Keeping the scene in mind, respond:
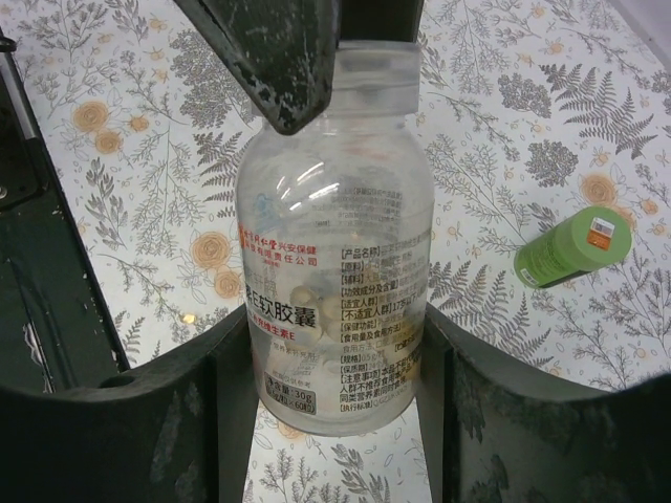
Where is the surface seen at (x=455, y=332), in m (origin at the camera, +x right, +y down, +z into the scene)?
(0.030, 0.020, 0.107)

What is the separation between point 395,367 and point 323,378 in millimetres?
19

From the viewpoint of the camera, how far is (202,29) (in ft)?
0.237

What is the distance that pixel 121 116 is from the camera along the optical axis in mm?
461

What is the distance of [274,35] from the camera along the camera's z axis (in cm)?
6.9

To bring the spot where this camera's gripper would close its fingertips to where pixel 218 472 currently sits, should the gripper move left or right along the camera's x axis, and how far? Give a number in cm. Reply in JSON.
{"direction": "left", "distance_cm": 2.5}

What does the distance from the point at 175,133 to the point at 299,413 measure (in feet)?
1.415

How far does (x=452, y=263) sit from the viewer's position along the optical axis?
0.426 metres

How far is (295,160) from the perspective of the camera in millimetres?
87

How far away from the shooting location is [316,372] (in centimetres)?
9.9

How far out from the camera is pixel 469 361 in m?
0.087

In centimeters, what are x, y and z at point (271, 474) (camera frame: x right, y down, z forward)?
(-6.2, 19.7, 36.7)

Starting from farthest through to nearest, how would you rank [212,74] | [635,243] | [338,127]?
1. [212,74]
2. [635,243]
3. [338,127]

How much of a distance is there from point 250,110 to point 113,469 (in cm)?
46.2

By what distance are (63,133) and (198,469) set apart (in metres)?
0.501

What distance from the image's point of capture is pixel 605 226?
0.327 meters

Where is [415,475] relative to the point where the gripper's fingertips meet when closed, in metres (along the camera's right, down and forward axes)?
(0.071, 0.180, 0.222)

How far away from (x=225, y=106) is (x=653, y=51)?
53.3 centimetres

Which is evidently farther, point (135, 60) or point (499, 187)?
point (135, 60)

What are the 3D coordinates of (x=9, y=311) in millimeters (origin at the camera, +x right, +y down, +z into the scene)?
(-321, 54, 395)

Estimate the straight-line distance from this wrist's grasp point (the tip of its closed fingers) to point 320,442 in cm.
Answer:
27.3

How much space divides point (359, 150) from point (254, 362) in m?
0.067

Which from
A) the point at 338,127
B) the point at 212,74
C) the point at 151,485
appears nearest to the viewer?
the point at 151,485

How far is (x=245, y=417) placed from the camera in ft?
0.381

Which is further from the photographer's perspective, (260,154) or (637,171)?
(637,171)

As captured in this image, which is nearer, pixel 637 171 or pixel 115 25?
pixel 637 171

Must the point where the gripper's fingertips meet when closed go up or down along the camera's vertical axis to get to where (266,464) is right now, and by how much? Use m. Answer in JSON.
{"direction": "down", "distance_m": 0.170}
